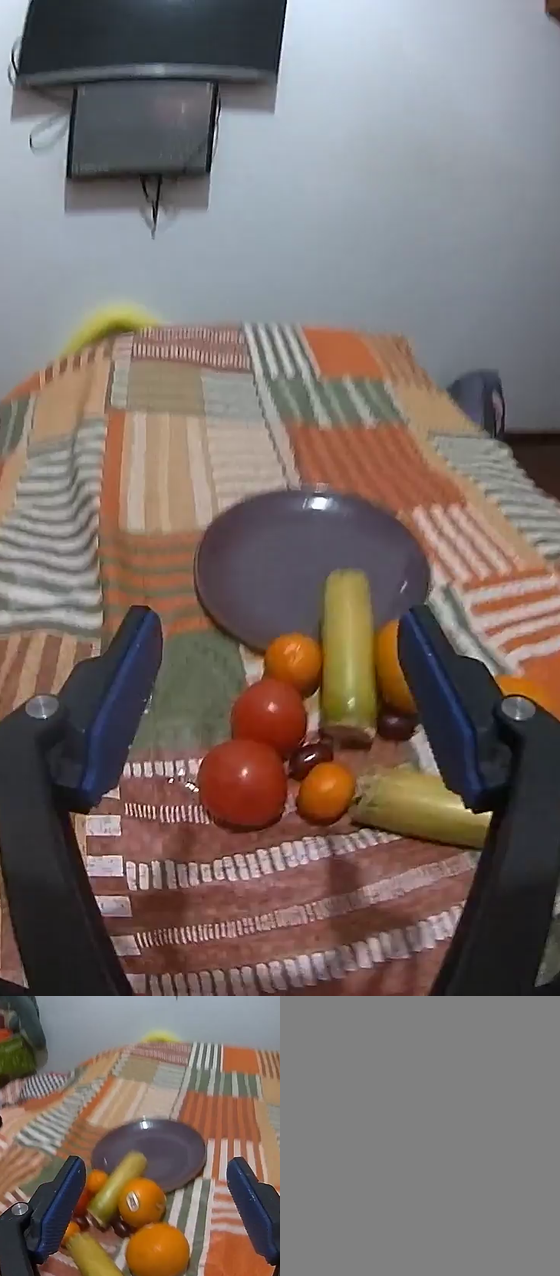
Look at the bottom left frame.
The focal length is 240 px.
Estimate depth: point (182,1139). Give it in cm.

43.3 cm

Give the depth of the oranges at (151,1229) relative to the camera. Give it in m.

0.233 m

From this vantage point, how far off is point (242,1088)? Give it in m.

0.582 m

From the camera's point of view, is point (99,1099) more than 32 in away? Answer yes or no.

No

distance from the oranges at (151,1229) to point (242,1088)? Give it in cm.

48.4 cm

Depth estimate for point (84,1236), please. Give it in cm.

25.4 cm

